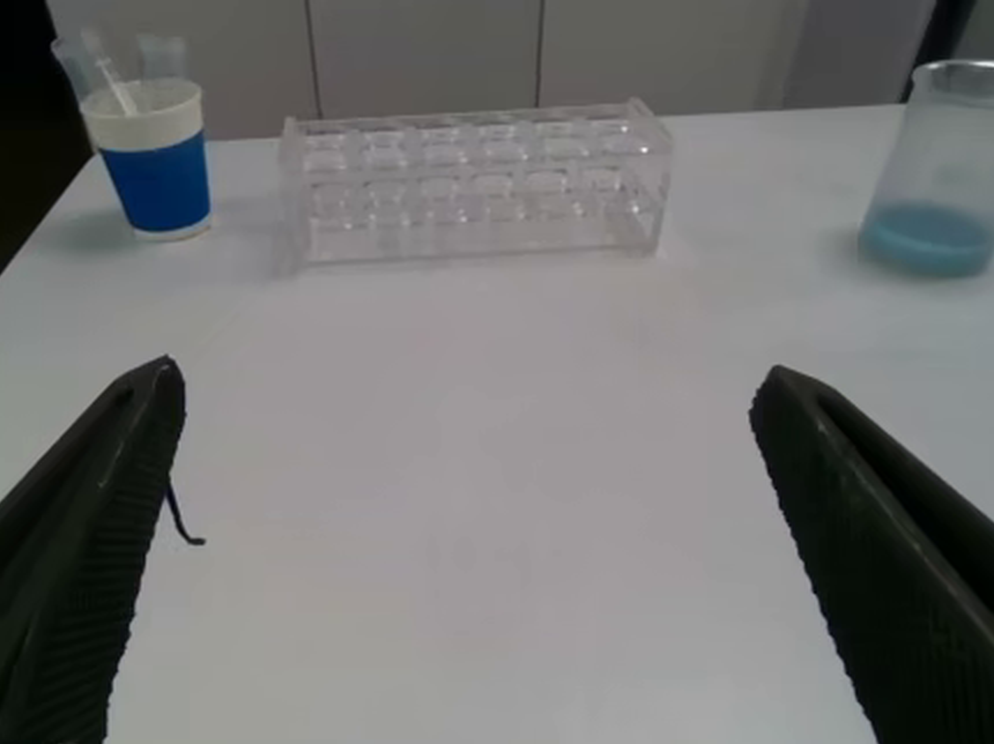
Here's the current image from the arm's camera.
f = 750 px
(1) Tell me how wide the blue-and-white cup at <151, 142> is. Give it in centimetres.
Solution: approx. 6.2 cm
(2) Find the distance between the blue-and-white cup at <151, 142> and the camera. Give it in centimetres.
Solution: approx. 47.4 cm
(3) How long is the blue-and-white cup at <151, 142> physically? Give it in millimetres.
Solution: approx. 106 mm
